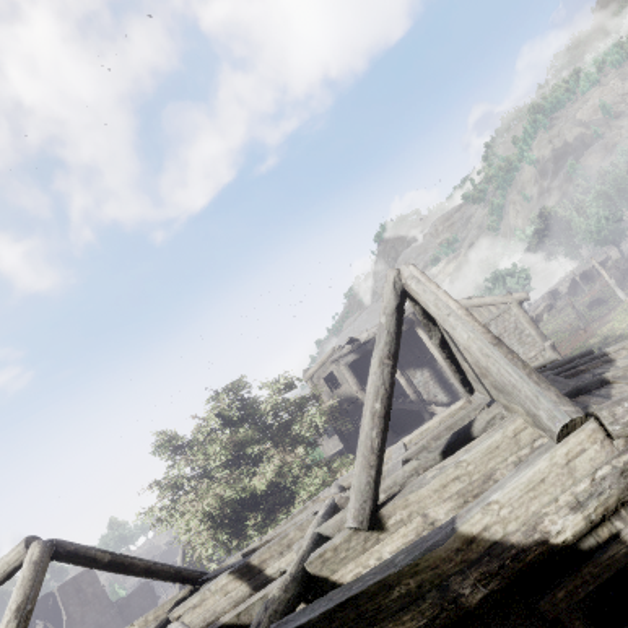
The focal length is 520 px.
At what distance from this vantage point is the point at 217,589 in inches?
477

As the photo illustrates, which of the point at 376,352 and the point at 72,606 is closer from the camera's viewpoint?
the point at 376,352

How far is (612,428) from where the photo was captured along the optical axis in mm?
5082

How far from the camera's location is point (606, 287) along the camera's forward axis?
203 ft

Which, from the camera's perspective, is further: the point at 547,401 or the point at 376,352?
the point at 376,352

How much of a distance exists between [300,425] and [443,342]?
42.6ft

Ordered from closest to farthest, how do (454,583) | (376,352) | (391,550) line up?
(454,583)
(391,550)
(376,352)

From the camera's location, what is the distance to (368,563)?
7684 mm

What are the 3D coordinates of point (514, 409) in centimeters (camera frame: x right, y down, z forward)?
(310, 148, 773)

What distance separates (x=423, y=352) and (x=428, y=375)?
1323mm

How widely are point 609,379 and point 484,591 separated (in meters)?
3.79

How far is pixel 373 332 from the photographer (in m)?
27.4

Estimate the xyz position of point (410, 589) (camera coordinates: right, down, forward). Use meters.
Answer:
(1.04, 2.93, 5.27)

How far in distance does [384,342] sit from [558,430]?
4161mm

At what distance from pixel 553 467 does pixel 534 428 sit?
2.00m

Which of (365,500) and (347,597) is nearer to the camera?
(347,597)

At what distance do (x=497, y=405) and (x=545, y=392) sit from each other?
388 centimetres

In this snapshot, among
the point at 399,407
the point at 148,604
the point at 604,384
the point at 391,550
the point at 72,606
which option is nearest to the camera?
the point at 604,384

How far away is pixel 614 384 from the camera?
696 cm

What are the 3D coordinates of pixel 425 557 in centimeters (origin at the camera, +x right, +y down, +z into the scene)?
(119, 258, 528)

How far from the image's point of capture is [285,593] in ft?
23.1

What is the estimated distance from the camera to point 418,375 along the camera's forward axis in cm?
2922

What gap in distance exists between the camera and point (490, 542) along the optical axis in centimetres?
517
